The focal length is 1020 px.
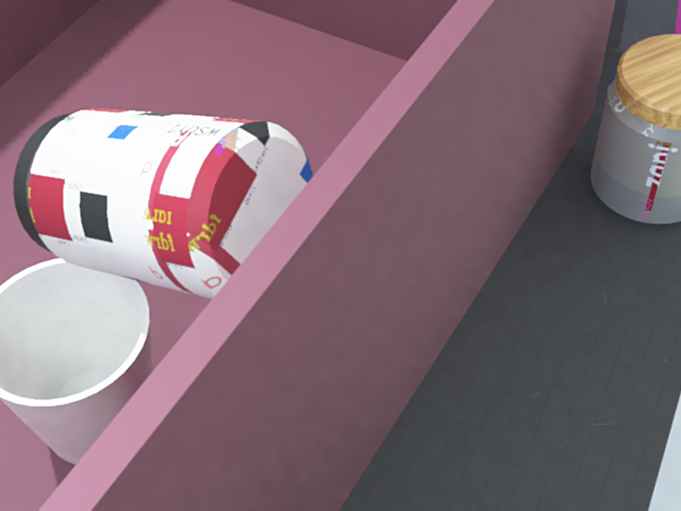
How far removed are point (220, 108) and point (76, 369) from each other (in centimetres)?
23.1

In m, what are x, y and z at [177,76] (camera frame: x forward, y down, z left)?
(0.740, -0.131, 0.119)

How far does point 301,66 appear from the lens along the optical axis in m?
0.739

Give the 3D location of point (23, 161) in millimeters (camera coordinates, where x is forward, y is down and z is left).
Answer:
(487, -46, 153)

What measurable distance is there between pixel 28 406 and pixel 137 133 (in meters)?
0.138

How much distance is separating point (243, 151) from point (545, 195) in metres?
0.291

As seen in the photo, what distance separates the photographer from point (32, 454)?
1.803 feet

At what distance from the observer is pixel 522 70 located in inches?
20.04

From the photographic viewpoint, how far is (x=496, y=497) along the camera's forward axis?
526 millimetres

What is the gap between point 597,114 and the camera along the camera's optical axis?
0.698 metres

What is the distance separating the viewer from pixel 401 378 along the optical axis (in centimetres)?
53.3

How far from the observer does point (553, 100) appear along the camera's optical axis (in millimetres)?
588

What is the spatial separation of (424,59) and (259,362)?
0.141 m

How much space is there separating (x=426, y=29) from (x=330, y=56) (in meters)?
0.078

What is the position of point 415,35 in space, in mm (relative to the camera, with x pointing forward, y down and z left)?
(715, -153, -52)

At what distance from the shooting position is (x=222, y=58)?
750mm

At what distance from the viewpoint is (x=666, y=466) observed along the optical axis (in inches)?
51.99
